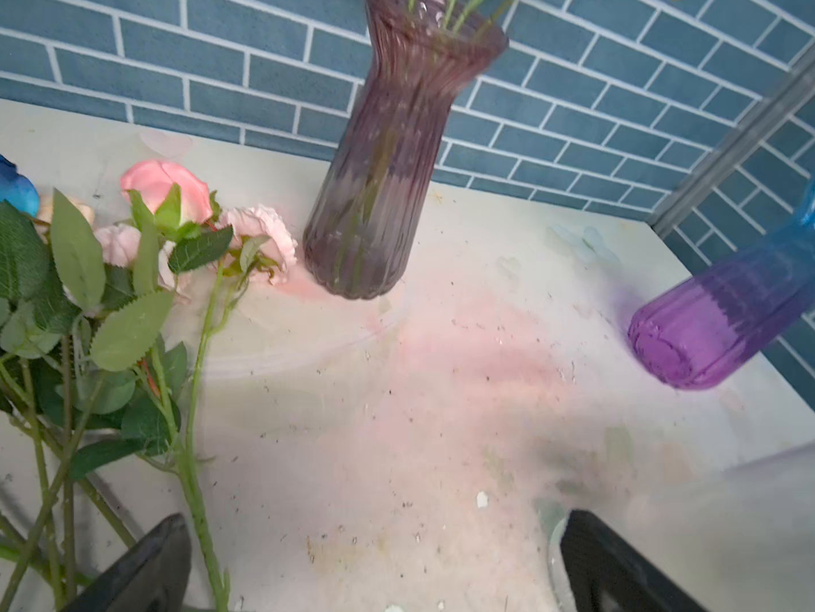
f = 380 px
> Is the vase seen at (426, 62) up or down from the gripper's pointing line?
Up
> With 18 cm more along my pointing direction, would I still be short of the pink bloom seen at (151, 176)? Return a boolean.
True
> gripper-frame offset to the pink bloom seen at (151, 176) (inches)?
Left: 6.6 in, then up: 1.4 in, then forward: 9.0 in
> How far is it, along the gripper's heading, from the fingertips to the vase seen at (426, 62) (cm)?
21.0 cm
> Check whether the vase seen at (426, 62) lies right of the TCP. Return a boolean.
True
